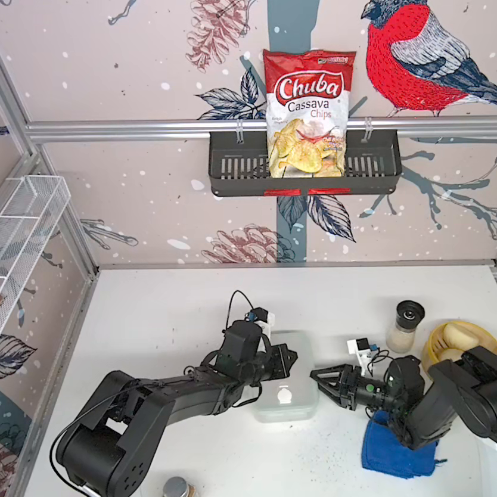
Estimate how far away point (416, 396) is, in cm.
80.7
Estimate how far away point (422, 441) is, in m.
0.775
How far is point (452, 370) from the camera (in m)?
0.623
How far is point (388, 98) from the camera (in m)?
0.944
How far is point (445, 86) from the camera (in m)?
0.920
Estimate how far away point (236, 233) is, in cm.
121.1
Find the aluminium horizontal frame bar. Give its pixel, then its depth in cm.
(36, 129), 94.2 cm
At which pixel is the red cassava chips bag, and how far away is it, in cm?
(307, 92), 86.5 cm
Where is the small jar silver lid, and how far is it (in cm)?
(176, 490), 74.0 cm
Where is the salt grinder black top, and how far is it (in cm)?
(410, 314), 97.7 cm
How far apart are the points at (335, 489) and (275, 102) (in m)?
0.778
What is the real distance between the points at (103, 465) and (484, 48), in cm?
99.5
